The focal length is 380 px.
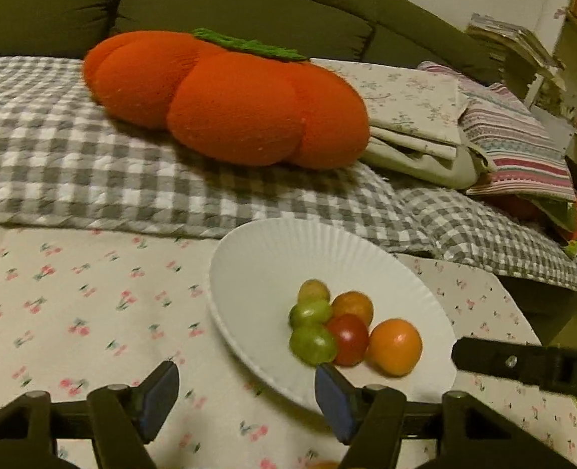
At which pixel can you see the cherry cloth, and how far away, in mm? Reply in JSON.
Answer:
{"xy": [1, 306], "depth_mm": 208}

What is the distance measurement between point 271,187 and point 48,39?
63.9cm

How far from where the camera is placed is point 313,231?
0.365m

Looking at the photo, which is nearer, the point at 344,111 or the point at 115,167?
the point at 115,167

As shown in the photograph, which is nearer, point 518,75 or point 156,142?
point 156,142

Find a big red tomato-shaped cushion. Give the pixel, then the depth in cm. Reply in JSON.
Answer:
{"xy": [227, 95], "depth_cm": 32.3}

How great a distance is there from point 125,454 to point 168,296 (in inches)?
8.88

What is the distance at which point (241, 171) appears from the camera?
1.285ft

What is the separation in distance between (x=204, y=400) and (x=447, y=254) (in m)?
0.406

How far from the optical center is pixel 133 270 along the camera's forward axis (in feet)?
0.929

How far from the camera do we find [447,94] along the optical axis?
25.47 inches

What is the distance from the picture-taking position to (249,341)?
23.5 cm

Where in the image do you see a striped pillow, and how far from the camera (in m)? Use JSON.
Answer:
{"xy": [508, 141], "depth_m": 0.639}

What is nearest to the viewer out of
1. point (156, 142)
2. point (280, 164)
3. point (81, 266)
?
point (81, 266)

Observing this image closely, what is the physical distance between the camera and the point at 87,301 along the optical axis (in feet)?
0.798

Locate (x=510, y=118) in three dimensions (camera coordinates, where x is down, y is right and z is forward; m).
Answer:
(-0.262, 0.478, 0.675)

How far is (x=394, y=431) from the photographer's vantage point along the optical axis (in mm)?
75

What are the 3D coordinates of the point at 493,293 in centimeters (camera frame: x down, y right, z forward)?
(7.1, 28.5, 45.7)

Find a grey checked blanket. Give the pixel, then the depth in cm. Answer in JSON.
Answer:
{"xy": [1, 156], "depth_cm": 26.9}

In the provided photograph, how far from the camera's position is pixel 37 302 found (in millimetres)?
225

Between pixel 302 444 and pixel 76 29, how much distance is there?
842mm

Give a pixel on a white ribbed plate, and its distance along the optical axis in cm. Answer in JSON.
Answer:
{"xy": [266, 256], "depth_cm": 32.5}
